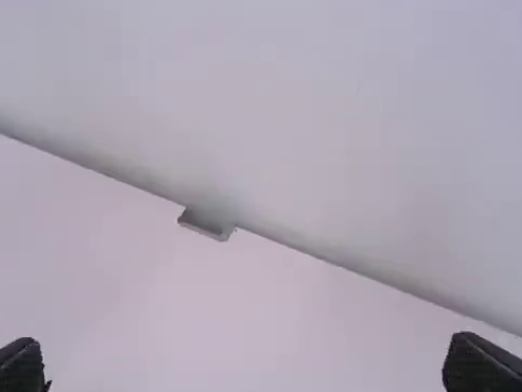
Operator: How much approach distance remains between the fingertips and the small grey bracket near 195,221?
Robot: Around 38 cm forward.
Operator: Could you work out how far sideways the hand needs to shift to line up with the small grey bracket near 195,221?
Robot: It comes to 6 cm to the left.
